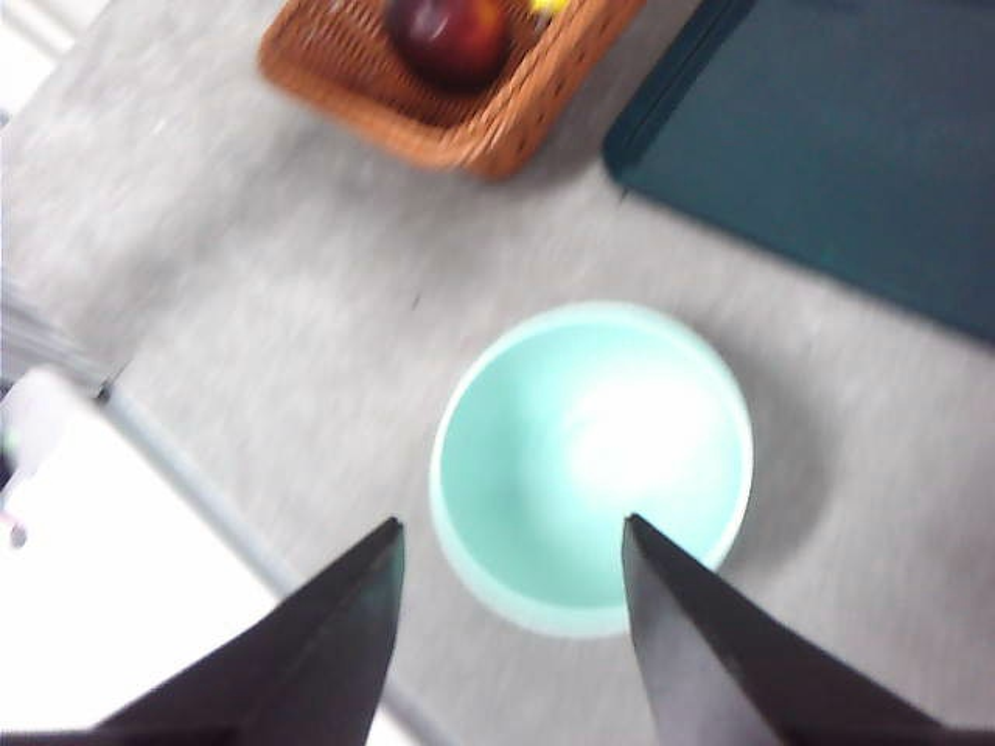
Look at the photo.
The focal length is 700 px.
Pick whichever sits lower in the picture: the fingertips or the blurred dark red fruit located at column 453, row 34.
the fingertips

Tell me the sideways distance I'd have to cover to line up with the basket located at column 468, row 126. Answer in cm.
1.9 cm left

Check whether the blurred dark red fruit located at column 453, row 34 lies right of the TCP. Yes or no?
no

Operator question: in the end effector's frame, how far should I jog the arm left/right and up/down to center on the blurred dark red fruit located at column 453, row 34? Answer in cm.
2.9 cm left, 10.2 cm up

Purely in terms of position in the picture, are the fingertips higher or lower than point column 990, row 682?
higher

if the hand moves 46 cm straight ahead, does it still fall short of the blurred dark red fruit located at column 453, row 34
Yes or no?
no

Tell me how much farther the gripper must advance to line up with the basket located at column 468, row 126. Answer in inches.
~9.3 in

